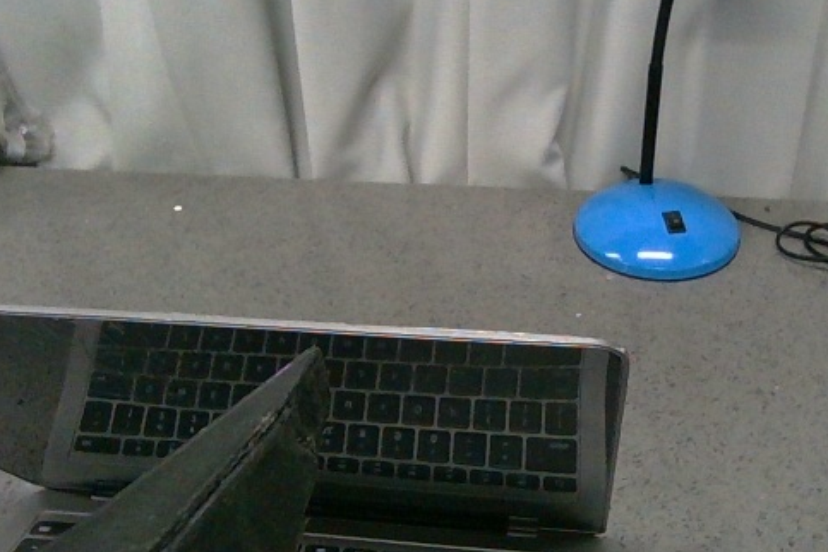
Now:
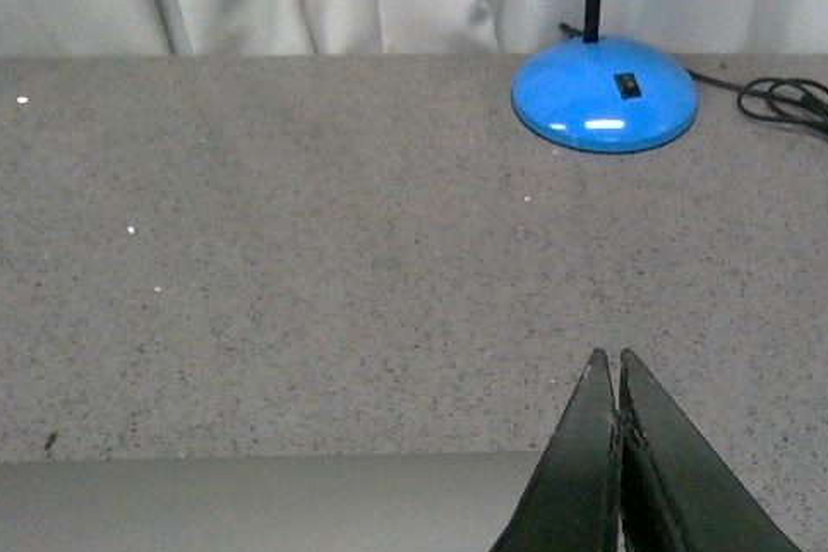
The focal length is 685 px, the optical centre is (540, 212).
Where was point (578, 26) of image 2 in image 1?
[636, 169]
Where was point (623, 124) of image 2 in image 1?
[670, 255]
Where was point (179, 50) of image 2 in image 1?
[302, 175]
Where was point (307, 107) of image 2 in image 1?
[400, 226]
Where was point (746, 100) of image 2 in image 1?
[784, 240]
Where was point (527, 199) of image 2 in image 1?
[578, 315]
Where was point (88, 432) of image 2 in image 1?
hidden
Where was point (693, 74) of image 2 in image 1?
[737, 215]
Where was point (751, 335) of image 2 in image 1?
[768, 448]
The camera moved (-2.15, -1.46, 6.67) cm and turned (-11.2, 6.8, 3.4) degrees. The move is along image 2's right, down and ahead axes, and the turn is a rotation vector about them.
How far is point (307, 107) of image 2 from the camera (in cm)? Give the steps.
In image 1: (400, 226)
Lens distortion: small
Corrected for the turn = (400, 226) rotated by (11.2, -6.8, -3.4) degrees = (307, 100)
Shift in y = 100 − 107 = -7 px, too small to triangulate
Depth ≈ 50.9 cm
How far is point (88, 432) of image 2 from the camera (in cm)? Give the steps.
In image 1: hidden, so can't triangulate
Depth ≈ 30.8 cm
